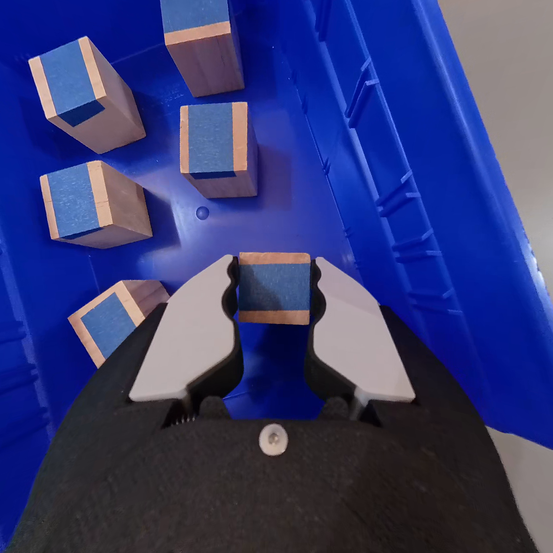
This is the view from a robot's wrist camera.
In this image, is the surface at (x=131, y=272) over 0.1 m away from the camera?
=> yes
i need the depth for the blue bin @ (x=393, y=177)
In m, please. Roughly is fine.
=> ~0.10 m
Is it the case that the striped cube @ (x=274, y=287) lies farther from the camera than the surface at (x=519, y=454)?
=> no
